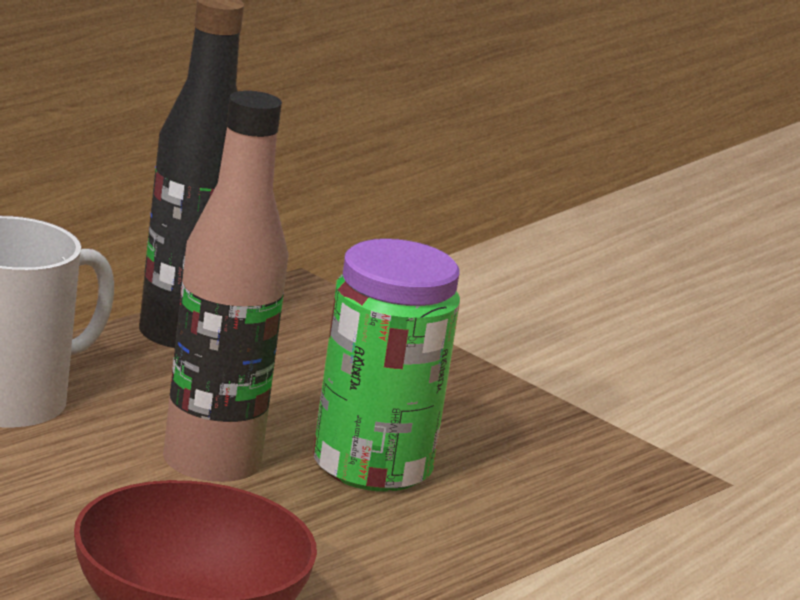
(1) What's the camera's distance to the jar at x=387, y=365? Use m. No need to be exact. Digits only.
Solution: 1.5
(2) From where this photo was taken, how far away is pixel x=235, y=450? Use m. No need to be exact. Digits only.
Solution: 1.5
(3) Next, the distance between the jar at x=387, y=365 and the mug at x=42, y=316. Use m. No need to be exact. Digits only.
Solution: 0.2
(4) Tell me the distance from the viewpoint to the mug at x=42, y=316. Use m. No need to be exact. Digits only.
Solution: 1.5
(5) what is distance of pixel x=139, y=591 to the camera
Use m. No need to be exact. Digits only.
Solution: 1.3
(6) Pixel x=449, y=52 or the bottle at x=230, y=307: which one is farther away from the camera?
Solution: pixel x=449, y=52
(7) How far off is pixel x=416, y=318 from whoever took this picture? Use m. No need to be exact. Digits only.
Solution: 1.5
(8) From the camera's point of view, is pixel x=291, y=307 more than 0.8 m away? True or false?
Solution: True.
